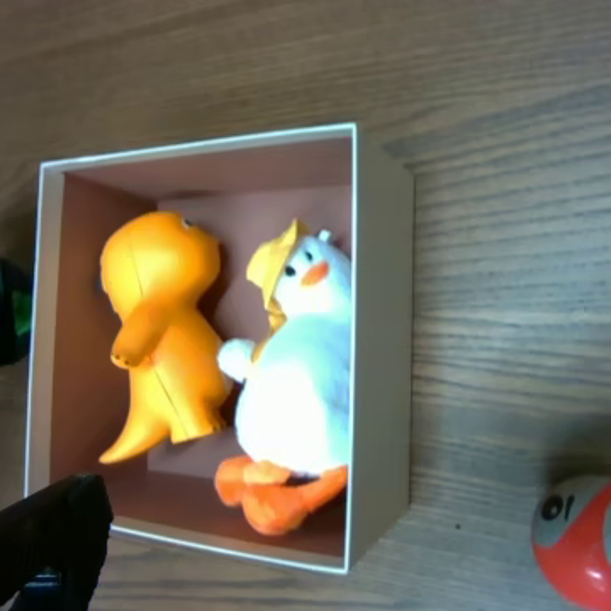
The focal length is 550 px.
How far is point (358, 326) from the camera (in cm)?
23.9
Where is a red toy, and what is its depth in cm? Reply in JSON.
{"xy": [582, 515], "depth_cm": 23.0}
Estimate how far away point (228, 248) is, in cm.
36.3
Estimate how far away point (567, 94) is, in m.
0.29
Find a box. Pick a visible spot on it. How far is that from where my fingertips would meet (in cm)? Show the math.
Where the fingertips would meet: at (360, 505), depth ≈ 9.5 cm
Box: at (252, 180), depth ≈ 32.7 cm
Forward = object depth − fingertip depth = 32.7 − 9.5 = 23.2 cm
Right of the fingertips ≈ -6.5 cm
Down from the fingertips ≈ -10.8 cm
Total distance = √(forward² + right² + down²) = √(23.2² + (-6.5)² + (-10.8)²) = 26.4 cm
